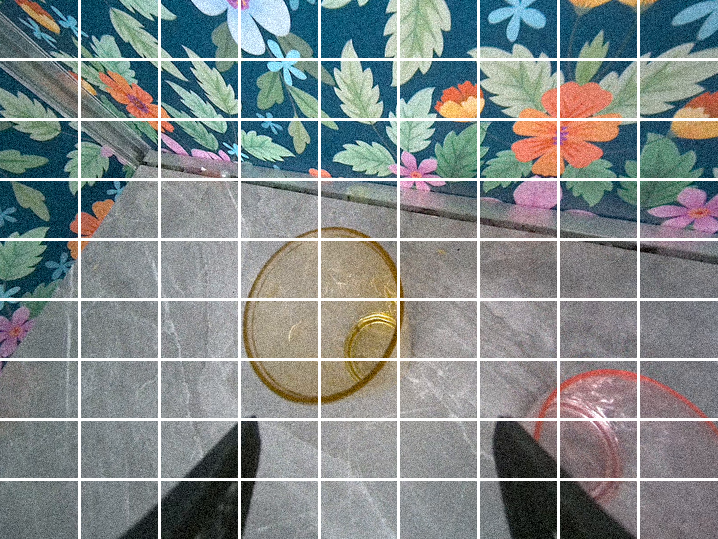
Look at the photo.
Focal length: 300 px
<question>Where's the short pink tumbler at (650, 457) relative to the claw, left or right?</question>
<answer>right</answer>
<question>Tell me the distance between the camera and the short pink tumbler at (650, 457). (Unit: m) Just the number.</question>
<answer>0.206</answer>
